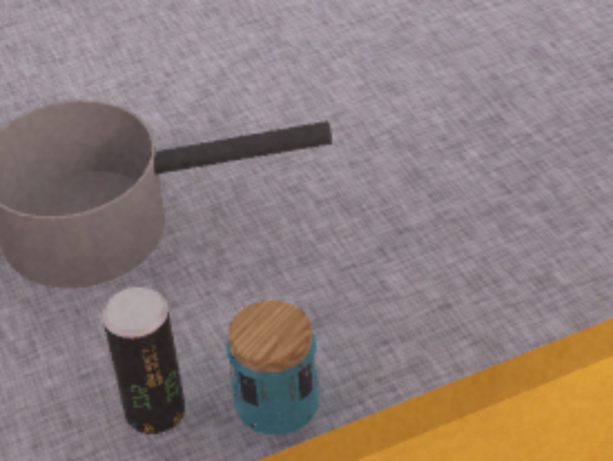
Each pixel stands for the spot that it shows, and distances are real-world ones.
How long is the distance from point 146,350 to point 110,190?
33.3 cm

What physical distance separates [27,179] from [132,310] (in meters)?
0.344

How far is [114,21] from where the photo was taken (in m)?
1.574

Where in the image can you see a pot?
(92, 172)

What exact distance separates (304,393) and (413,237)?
24.9 centimetres

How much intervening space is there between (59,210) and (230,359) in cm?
33.3

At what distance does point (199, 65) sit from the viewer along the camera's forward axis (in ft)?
4.930

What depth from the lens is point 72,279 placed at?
49.50 inches

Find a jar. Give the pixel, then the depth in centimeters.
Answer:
(273, 366), 107.0 centimeters

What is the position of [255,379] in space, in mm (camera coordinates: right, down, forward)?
(-41, 120, 1080)

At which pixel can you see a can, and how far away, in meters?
(143, 359), 1.067 meters

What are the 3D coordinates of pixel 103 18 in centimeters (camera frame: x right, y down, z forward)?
(-24.2, -25.3, 157.8)

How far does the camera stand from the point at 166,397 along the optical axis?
110.8 cm

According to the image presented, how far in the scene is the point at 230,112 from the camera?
144.1 cm

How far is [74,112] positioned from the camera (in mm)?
1325

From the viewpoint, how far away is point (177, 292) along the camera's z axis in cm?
125.6

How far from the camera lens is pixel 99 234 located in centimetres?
122.5
